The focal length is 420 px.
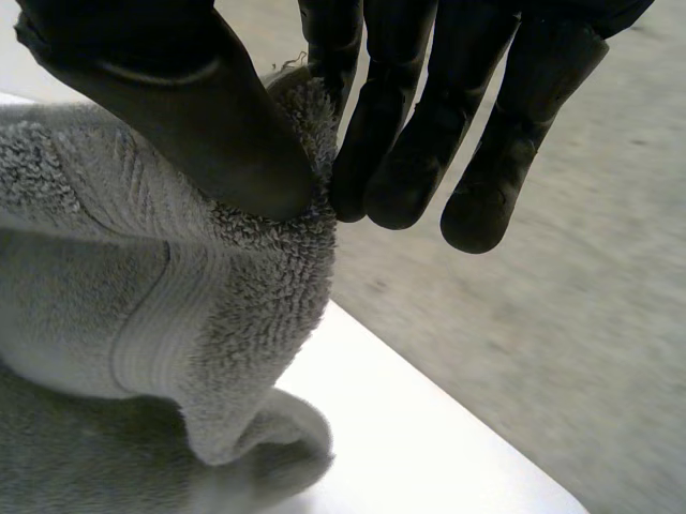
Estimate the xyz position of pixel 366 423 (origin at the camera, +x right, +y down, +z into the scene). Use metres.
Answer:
(0.034, 0.216, 0.535)

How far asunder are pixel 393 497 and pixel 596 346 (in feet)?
1.134

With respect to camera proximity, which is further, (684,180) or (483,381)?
(483,381)

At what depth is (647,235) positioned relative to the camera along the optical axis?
543mm

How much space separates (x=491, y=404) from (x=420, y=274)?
0.737 feet

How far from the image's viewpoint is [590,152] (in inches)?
22.30

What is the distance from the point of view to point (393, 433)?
0.542 meters

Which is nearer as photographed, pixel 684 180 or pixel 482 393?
pixel 684 180

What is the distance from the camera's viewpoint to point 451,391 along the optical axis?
0.667m

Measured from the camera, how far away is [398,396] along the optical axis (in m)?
0.604

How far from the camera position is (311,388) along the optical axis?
0.536 m

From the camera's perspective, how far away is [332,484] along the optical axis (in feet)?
1.460

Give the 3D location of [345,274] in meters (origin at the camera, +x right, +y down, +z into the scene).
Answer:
(0.011, 0.037, 0.742)

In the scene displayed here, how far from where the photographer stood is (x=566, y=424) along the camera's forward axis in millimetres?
598

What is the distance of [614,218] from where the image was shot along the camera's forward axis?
558 mm

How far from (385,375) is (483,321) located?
0.171m

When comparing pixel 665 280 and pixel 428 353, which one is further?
pixel 428 353

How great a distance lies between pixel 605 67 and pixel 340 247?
18.27 inches

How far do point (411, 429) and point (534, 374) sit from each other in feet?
0.672

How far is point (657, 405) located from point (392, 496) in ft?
1.232

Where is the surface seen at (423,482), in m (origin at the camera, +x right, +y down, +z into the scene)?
(0.100, 0.271, 0.496)
